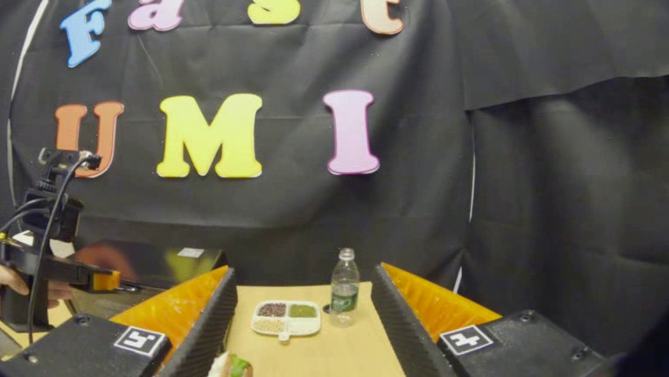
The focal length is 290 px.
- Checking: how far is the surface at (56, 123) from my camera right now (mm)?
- Roughly 592 mm.
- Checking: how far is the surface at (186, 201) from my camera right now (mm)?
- Roughly 806 mm.
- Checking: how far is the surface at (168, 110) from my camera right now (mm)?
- Roughly 765 mm.
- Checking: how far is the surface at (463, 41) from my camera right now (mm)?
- Roughly 858 mm.
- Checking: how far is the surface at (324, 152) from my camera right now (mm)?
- Roughly 879 mm.
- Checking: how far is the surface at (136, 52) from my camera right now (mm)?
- Roughly 701 mm.
